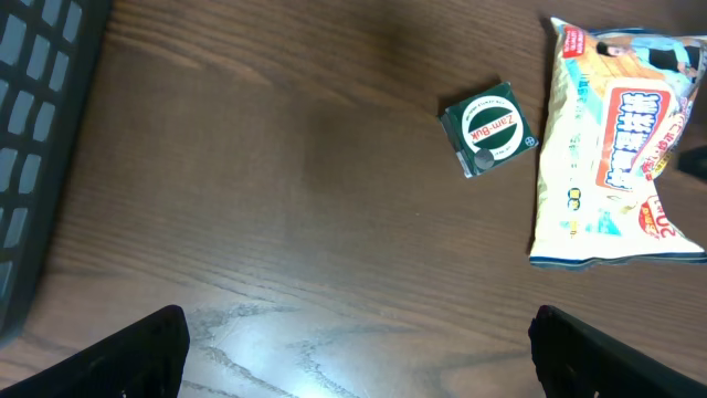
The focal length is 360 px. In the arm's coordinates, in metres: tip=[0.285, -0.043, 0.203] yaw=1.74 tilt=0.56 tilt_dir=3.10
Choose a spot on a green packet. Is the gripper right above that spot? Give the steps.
Green packet: pixel (484, 123)
Spot straight below the gripper: (321, 261)
Offset right in the picture ≈ 0.135 m
Offset up in the picture ≈ 0.119 m
Picture right, in the arm's axes = (cos(yaw), sin(yaw)) = (cos(1.74), sin(1.74)) = (-0.168, 0.986)
Picture up, in the arm's axes = (-sin(yaw), cos(yaw)) = (-0.986, -0.168)
Move = offset right × picture right + offset up × picture up = 0.135 × (-0.168, 0.986) + 0.119 × (-0.986, -0.168) = (-0.140, 0.113) m
Goal = tip + move = (0.285, -0.043) + (-0.140, 0.113) = (0.145, 0.070) m
Length of the move = √((-0.140)² + 0.113²) = 0.180 m
Lined up (within 0.02 m)? 0.180 ≥ 0.02, so no
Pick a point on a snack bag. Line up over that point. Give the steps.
Snack bag: pixel (626, 73)
Spot straight below the gripper: (321, 261)
Offset right in the picture ≈ 0.242 m
Offset up in the picture ≈ 0.156 m
Picture right, in the arm's axes = (cos(yaw), sin(yaw)) = (cos(1.74), sin(1.74)) = (-0.168, 0.986)
Picture up, in the arm's axes = (-sin(yaw), cos(yaw)) = (-0.986, -0.168)
Move = offset right × picture right + offset up × picture up = 0.242 × (-0.168, 0.986) + 0.156 × (-0.986, -0.168) = (-0.194, 0.212) m
Goal = tip + move = (0.285, -0.043) + (-0.194, 0.212) = (0.091, 0.169) m
Length of the move = √((-0.194)² + 0.212²) = 0.287 m
Lined up before the move (within 0.02 m)? 0.287 ≥ 0.02, so no
